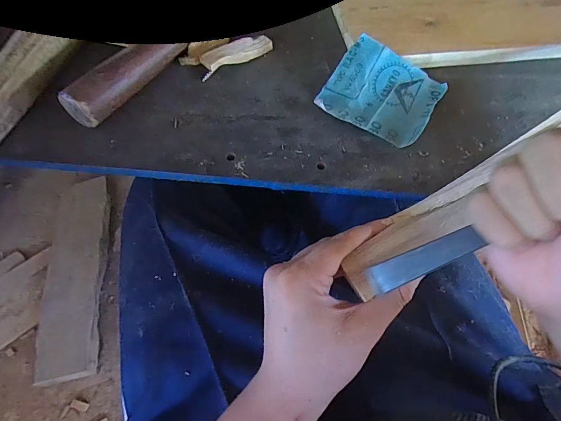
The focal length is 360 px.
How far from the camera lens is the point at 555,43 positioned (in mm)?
321

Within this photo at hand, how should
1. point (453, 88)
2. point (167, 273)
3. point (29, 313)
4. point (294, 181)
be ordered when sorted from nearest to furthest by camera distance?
point (294, 181)
point (453, 88)
point (167, 273)
point (29, 313)

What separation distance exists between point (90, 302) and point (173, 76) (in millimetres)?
740

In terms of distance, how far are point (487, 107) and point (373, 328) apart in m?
0.22

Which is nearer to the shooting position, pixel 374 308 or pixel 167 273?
pixel 374 308

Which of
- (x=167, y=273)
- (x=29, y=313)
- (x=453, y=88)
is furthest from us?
(x=29, y=313)

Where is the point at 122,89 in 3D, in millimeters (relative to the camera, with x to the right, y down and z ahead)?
(-120, -92, 283)

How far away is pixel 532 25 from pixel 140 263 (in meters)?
0.48

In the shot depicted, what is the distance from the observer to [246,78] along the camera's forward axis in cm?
32.0

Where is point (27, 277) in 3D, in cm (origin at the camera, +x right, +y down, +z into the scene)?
(-62.0, 16.4, 93.0)

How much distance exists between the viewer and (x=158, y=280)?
387mm

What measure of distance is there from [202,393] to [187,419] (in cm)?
2.2

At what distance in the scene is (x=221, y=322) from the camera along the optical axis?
34.8cm

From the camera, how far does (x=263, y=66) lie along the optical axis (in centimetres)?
32.8

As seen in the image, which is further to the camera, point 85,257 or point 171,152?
point 85,257

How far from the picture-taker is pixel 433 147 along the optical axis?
0.28m

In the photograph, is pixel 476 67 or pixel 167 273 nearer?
pixel 476 67

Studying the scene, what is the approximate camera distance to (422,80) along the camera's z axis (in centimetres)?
31.4

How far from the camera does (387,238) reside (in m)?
0.24

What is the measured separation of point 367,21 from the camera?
341 mm

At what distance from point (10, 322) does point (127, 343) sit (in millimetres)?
717

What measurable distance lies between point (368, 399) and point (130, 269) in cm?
29.3

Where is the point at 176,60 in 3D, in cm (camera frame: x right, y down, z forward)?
(-9.0, -13.1, 32.1)
